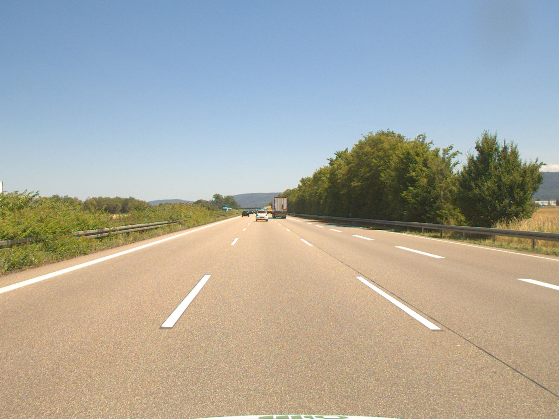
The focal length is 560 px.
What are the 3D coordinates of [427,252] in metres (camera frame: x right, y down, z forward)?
(5.62, 1.56, 21.50)

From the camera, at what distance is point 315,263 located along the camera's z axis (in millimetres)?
16686

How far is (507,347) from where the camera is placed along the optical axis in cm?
653

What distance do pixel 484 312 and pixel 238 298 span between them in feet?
13.3

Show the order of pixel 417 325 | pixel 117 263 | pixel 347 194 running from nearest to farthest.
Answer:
1. pixel 417 325
2. pixel 117 263
3. pixel 347 194

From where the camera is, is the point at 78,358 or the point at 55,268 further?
the point at 55,268

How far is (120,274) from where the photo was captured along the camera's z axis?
13425mm

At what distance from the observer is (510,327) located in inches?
301

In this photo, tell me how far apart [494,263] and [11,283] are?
13.4m

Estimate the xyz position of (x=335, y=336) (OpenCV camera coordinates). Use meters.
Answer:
(0.69, 1.50, 7.03)

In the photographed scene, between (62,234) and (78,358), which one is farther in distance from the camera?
(62,234)

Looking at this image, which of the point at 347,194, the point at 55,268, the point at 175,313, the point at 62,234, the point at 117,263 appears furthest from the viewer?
the point at 347,194

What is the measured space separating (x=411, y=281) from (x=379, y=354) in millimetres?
6662

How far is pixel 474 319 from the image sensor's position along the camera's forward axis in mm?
8099

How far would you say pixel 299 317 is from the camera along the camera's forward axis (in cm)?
814

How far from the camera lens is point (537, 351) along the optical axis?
6.29m

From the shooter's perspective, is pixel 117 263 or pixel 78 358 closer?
pixel 78 358

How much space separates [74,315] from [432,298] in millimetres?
6066

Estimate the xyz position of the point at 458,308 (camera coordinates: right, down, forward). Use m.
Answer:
(2.86, 1.51, 9.04)

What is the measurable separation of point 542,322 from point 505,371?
284cm

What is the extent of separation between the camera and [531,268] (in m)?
15.7

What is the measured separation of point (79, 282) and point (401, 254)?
39.5 feet

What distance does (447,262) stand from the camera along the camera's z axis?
17291 mm
